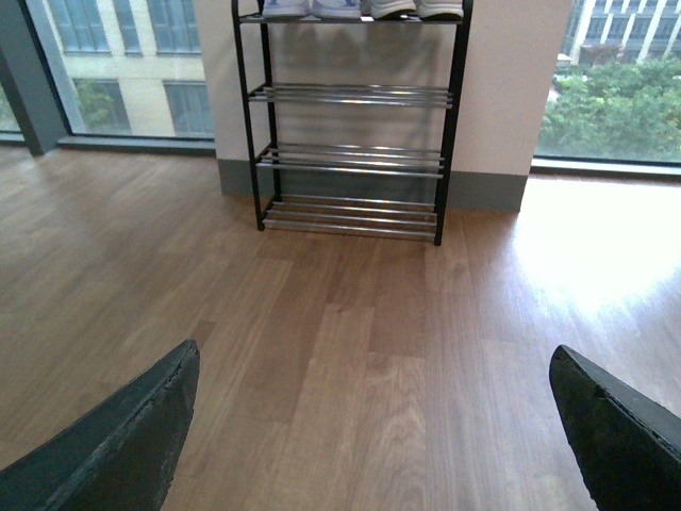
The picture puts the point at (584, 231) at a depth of 117.3cm.
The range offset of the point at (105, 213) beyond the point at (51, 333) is 44.5cm.
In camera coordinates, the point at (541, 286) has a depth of 95.6cm.
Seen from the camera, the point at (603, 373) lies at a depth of 8.6cm.
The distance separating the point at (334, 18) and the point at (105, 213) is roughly 88.1cm.
